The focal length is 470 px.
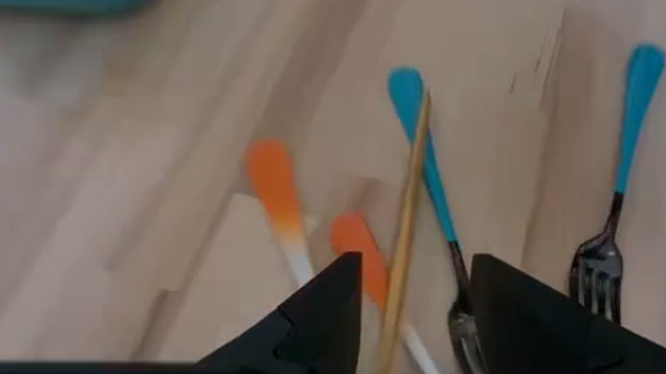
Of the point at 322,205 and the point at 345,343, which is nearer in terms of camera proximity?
the point at 345,343

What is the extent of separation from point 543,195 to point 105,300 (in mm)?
197

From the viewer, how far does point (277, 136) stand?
9.00 inches

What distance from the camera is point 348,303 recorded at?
8.0cm

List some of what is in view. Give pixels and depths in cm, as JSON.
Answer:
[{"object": "gold fork", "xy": [406, 208], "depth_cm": 20.9}]

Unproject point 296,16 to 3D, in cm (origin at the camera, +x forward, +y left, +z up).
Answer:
(26.0, 1.9, 9.4)

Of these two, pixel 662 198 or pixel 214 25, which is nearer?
pixel 662 198

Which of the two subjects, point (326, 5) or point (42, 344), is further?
point (326, 5)

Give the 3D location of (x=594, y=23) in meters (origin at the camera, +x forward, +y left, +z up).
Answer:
(0.249, -0.148, 0.093)

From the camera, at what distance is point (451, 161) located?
0.716 feet

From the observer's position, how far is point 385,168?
219 mm

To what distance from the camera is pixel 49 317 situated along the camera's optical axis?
19.9 centimetres

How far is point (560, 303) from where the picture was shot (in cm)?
7.4

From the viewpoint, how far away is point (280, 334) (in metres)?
0.067

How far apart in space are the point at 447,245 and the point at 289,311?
0.458 ft

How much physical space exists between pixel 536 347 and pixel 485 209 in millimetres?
144

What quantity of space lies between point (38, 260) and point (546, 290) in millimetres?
209

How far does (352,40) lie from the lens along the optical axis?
25.1 centimetres
